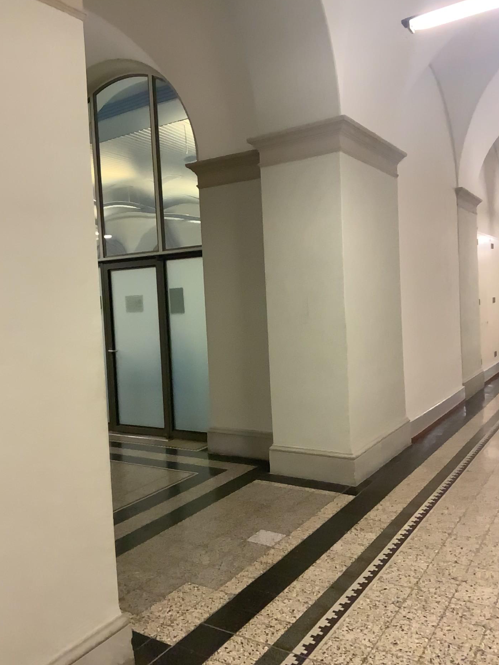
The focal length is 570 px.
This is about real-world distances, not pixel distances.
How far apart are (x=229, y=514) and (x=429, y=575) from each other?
152cm

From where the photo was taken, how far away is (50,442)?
216 centimetres

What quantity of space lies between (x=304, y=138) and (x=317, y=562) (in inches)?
130

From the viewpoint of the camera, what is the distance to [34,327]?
210 cm

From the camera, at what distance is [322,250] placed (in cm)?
470

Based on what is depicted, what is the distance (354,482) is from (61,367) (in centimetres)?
311

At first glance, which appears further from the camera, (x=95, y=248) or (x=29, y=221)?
(x=95, y=248)

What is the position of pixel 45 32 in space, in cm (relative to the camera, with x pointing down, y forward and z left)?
(-115, 214, 78)

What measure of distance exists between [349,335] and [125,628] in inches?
116

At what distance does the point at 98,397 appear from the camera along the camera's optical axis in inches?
93.6

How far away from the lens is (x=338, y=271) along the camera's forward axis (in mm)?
4672

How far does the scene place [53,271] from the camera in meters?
2.17

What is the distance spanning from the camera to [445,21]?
2893 mm

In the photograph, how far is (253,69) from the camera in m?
4.85

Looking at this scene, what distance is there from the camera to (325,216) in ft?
15.3

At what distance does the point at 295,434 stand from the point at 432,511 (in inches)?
53.9

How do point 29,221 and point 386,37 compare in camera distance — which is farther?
point 386,37

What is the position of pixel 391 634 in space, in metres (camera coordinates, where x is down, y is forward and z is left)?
(1.39, 2.63, -0.65)

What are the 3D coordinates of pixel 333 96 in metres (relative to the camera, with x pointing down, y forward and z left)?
(-1.89, 4.52, -0.67)

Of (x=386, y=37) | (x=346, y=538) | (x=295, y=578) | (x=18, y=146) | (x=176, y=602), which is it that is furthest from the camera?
(x=386, y=37)

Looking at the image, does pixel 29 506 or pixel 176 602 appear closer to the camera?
pixel 29 506

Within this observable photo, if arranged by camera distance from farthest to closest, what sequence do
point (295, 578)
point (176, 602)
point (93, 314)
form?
point (295, 578) → point (176, 602) → point (93, 314)

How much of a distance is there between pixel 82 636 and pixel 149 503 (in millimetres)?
2161
